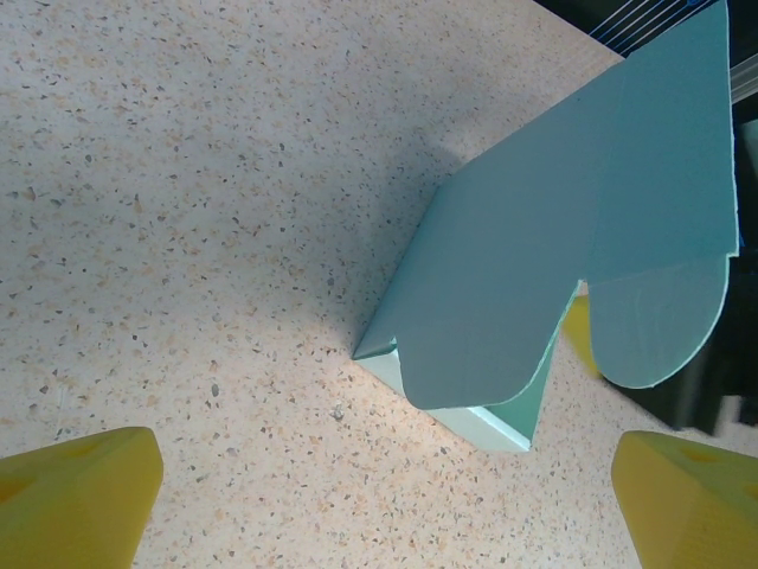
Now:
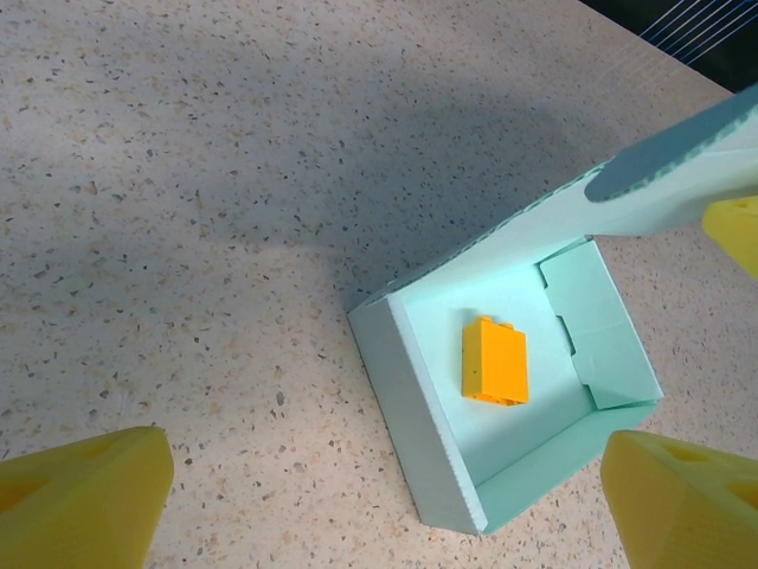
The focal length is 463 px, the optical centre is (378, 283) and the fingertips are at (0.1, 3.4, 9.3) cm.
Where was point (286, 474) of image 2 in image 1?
[219, 458]
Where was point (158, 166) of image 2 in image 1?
[97, 171]
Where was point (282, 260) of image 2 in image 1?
[219, 260]
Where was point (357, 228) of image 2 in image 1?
[294, 228]
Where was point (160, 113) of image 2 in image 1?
[99, 118]
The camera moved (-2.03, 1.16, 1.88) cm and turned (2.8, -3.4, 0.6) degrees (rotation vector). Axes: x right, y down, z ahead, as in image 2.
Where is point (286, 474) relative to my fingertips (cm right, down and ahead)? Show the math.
Match in image 1: (219, 458)
Lens distortion: small
With the camera's turn undone = (219, 458) rotated by (-2.8, 3.4, -0.6) degrees = (248, 482)
Parallax in x = 248 - 286 = -38 px
Pixels from centre = 248 - 378 = -130 px
Depth = (focal length * move right - pixels from centre * move ahead) / parallax = (463 * (-2.03) - (-130) * 1.88) / (-38) = (-939.89 - (-244.4)) / (-38) = -695.49 / (-38) = 18.3 cm
Right of the camera = (x - centre x) * depth / focal length = (286 - 378) * 18.3 / 463 = -3.6 cm
Down from the camera = (y - centre y) * depth / focal length = (474 - 283) * 18.3 / 463 = 7.5 cm
Offset = (right, down, depth) - fingertips = (-3.6, 7.5, 18.3) - (0.1, 3.4, 9.3) = (-3.7, 4.1, 9.0) cm
Is that point where the fingertips would close? no
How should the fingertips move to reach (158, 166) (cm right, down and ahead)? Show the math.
Match in image 1: (97, 171)
Lens distortion: small
With the camera's turn undone = (97, 171) rotated by (-2.8, 3.4, -0.6) degrees = (135, 201)
Parallax in y = 201 - 166 = 35 px
Pixels from centre = 201 - 283 = -82 px
Depth = (focal length * move down - pixels from centre * move ahead) / parallax = (463 * 1.16 - (-82) * 1.88) / 35 = (537.08 - (-154.16)) / 35 = 691.24 / 35 = 19.7 cm
Right of the camera = (x - centre x) * depth / focal length = (158 - 378) * 19.7 / 463 = -9.4 cm
Down from the camera = (y - centre y) * depth / focal length = (166 - 283) * 19.7 / 463 = -5.0 cm
Offset = (right, down, depth) - fingertips = (-9.4, -5.0, 19.7) - (0.1, 3.4, 9.3) = (-9.5, -8.4, 10.4) cm
Is that point where the fingertips would close? no
